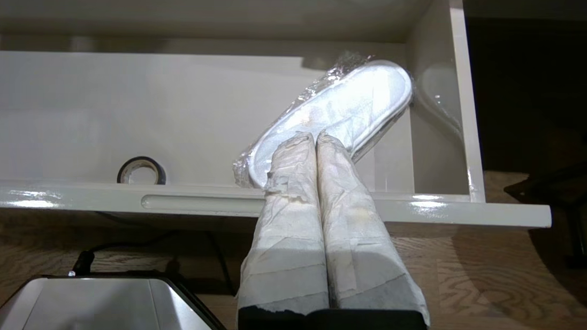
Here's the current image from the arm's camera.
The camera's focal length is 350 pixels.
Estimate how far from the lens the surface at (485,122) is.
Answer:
94.9 cm
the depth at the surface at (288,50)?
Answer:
55.0 cm
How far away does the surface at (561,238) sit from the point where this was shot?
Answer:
88.6 cm
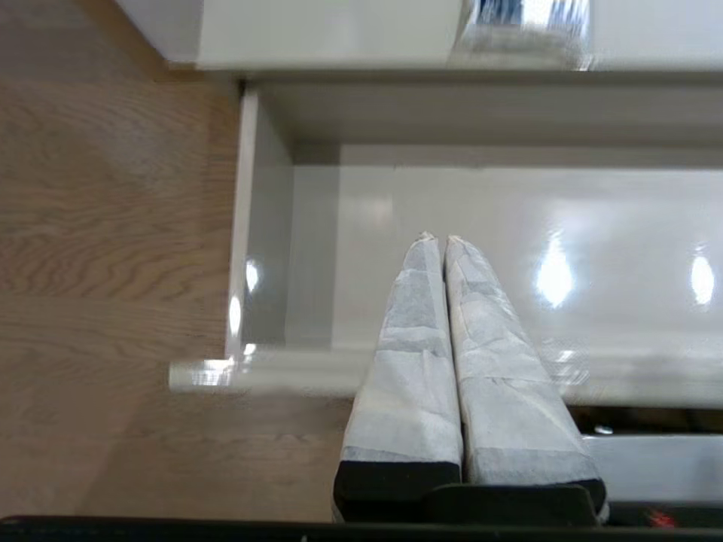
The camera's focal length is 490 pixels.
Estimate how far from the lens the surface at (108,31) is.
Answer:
120.8 cm
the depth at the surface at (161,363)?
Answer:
104.2 cm
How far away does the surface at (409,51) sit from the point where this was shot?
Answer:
45.1 cm
